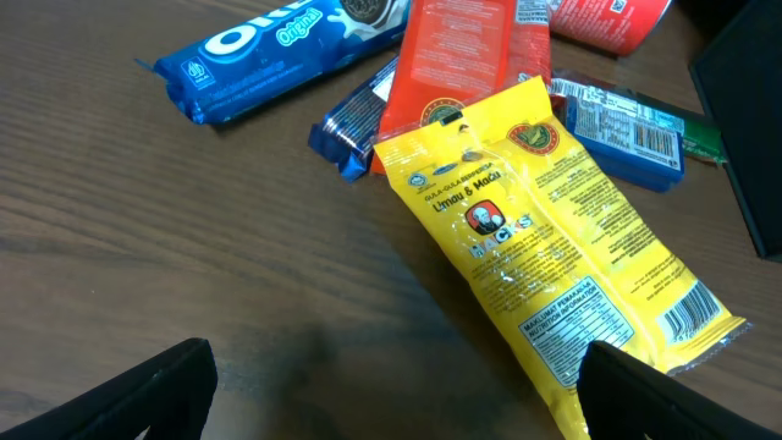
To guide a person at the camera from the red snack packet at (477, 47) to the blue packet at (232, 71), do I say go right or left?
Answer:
left
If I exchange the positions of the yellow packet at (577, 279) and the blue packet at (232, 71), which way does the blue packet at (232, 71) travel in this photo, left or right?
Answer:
right
